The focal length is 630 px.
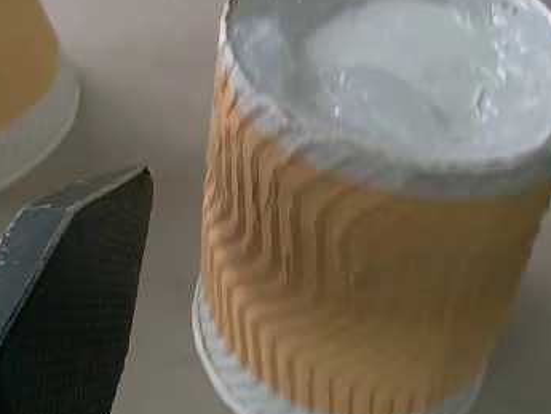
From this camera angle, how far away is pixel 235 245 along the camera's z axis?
10.7cm

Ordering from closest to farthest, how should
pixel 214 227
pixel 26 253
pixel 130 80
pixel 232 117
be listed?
pixel 26 253 < pixel 232 117 < pixel 214 227 < pixel 130 80

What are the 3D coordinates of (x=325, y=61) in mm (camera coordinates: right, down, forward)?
(7, -21, 89)

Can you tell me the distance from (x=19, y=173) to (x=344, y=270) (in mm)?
116

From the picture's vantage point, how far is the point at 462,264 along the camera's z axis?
3.56 inches

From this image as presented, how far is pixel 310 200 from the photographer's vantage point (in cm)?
8.6

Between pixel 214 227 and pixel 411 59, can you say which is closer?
pixel 411 59

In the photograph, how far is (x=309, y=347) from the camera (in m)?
0.111

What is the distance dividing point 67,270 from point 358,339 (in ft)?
0.167

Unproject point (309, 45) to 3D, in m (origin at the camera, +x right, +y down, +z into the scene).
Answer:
(0.005, -0.024, 0.091)

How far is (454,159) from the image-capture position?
77 millimetres

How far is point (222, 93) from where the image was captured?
0.093 m

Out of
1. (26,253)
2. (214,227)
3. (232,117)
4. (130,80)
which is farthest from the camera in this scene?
(130,80)

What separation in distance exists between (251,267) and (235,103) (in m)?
0.030

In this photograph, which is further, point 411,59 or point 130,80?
point 130,80

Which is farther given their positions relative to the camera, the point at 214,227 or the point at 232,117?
the point at 214,227

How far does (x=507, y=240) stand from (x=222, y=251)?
0.048 metres

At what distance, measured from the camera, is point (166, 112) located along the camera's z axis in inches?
7.54

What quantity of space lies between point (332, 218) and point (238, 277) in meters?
0.030

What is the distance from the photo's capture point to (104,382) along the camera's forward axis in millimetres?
85

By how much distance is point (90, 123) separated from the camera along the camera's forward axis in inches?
7.38

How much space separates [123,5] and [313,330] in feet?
0.522

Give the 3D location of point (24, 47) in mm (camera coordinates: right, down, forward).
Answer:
(-65, -41, 164)
